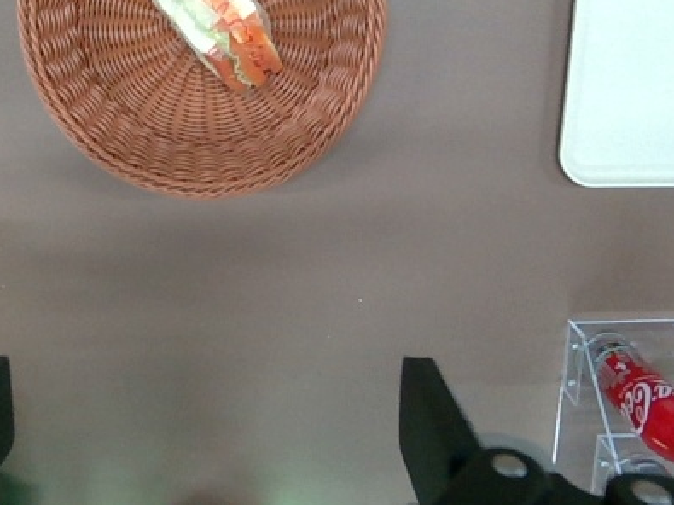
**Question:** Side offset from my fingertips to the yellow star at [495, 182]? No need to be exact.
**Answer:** No yellow star in this image

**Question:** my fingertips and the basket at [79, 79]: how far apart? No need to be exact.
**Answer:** 447 millimeters

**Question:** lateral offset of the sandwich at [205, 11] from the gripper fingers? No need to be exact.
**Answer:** Left: 25 millimeters

